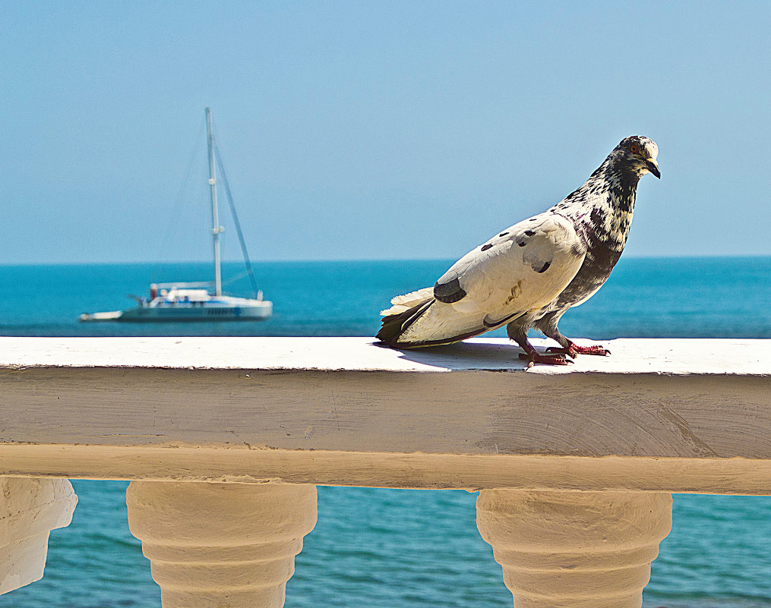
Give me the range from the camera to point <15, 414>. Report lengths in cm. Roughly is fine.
About 97 cm
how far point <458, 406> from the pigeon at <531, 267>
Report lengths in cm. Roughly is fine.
About 23 cm
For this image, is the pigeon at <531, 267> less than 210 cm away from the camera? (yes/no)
Yes
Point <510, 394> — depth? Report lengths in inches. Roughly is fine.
About 37 in
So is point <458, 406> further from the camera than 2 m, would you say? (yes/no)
No
